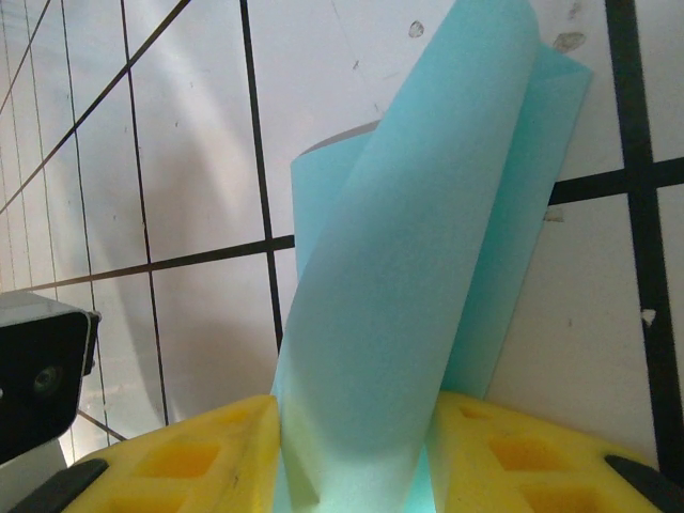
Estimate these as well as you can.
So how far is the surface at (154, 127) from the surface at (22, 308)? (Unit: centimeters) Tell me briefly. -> The Euclidean distance from the surface at (154, 127) to the surface at (22, 308) measures 9.9 centimeters.
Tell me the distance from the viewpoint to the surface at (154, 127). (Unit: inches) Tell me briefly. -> The estimated depth of the surface at (154, 127) from the camera is 7.5 inches.
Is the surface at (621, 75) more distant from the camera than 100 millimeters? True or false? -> False
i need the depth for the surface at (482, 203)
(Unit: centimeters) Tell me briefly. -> From where the picture was taken, the surface at (482, 203) is about 7.5 centimeters away.
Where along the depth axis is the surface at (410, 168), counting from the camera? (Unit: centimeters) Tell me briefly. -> In this image, the depth of the surface at (410, 168) is roughly 7.5 centimeters.
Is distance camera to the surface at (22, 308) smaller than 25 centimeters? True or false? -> True
